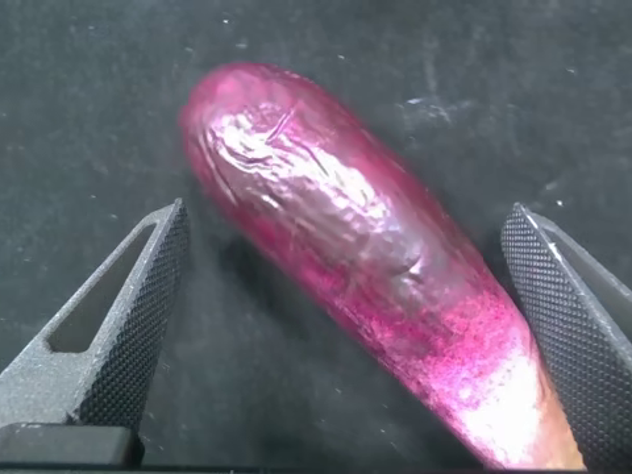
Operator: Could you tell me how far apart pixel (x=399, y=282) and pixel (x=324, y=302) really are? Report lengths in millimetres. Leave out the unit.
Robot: 20
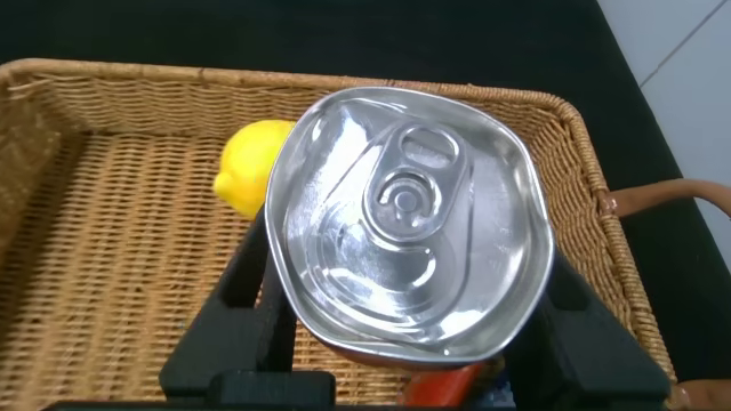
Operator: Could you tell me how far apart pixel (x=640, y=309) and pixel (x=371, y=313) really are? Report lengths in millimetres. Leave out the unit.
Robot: 189
